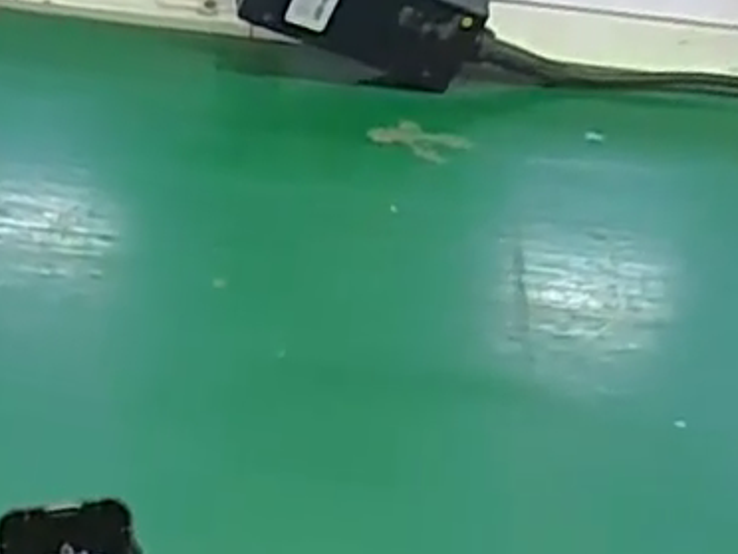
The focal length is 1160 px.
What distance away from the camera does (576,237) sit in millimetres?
643

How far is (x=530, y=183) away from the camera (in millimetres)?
644

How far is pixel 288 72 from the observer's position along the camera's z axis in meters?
0.65

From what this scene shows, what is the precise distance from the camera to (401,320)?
2.165ft

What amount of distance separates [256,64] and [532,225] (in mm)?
177

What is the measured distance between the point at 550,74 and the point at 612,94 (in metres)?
0.04

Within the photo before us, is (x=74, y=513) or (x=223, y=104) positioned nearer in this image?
(x=74, y=513)

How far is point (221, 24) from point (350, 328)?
18.5cm

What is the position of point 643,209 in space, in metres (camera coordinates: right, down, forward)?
(0.147, -0.036, 0.633)

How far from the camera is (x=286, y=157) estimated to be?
0.65m

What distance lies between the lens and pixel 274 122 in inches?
25.49

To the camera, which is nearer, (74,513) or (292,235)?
(74,513)

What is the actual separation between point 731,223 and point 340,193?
8.36 inches

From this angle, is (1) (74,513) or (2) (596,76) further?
(2) (596,76)

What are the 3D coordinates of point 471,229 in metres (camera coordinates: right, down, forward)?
(0.058, -0.027, 0.660)

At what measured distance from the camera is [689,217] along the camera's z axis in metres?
0.63

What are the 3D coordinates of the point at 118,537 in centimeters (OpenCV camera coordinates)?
(-7.9, 8.2, 35.9)

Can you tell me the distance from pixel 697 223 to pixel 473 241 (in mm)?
121

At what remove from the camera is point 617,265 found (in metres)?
0.64

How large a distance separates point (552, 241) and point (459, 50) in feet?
0.42

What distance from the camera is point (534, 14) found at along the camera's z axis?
64.2 centimetres
